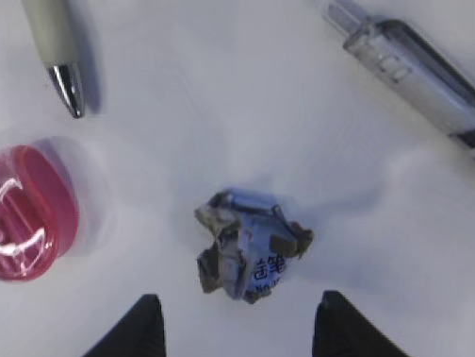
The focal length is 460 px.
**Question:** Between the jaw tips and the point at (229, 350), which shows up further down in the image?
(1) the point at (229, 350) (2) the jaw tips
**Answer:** (1) the point at (229, 350)

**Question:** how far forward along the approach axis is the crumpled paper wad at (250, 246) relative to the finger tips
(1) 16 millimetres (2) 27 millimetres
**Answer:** (2) 27 millimetres

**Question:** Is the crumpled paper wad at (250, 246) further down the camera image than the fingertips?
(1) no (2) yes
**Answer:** (1) no

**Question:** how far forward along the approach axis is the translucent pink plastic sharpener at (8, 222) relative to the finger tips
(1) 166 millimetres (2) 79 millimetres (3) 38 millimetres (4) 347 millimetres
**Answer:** (3) 38 millimetres

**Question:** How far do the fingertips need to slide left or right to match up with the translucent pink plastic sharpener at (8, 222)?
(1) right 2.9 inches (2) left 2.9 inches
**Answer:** (2) left 2.9 inches

